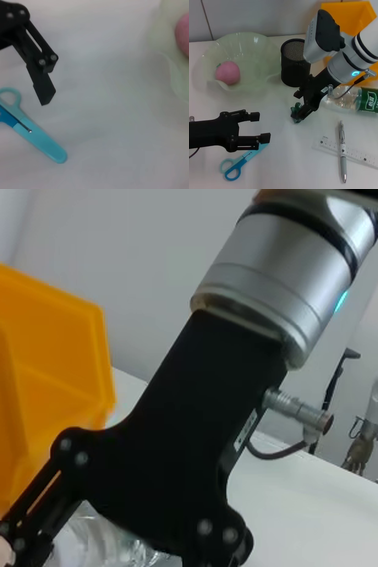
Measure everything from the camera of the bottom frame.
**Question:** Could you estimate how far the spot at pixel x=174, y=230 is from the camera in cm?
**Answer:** 83.8

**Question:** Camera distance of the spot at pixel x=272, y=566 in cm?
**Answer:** 51.9

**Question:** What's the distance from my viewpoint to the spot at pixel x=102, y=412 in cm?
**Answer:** 50.7

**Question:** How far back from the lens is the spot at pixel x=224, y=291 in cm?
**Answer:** 29.3

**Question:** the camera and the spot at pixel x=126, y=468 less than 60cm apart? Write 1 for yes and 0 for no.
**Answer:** 1

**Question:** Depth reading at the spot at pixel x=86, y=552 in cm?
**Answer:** 37.2

